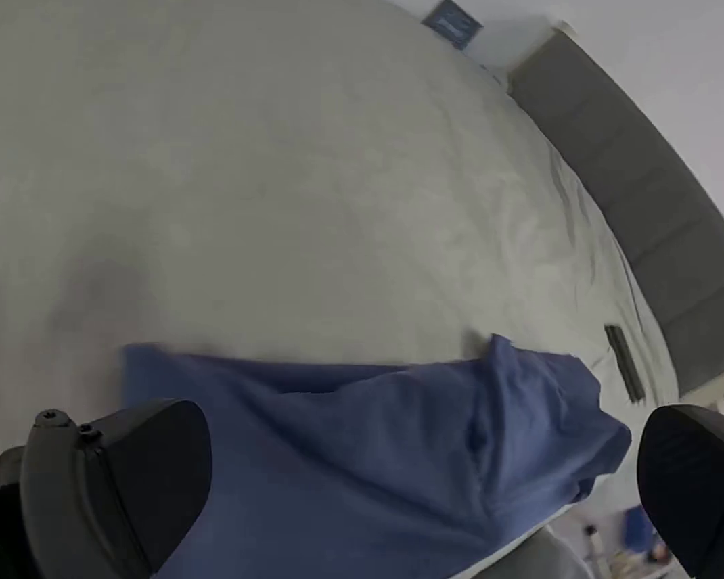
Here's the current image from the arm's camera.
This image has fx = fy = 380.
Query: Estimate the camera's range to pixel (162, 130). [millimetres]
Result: roughly 241 mm
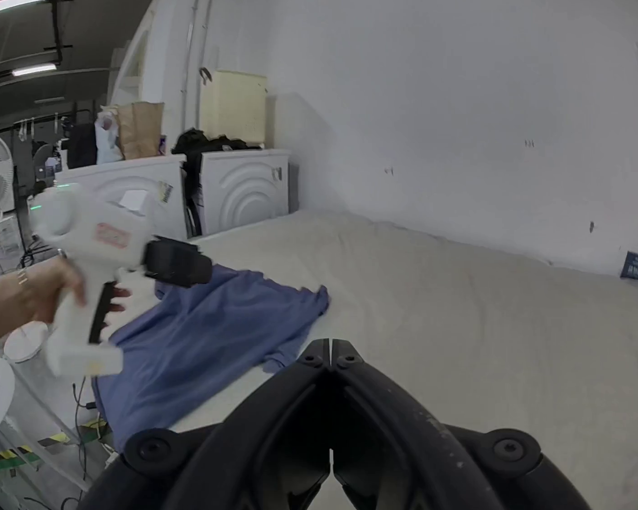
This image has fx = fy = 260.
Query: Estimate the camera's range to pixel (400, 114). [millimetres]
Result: roughly 1039 mm
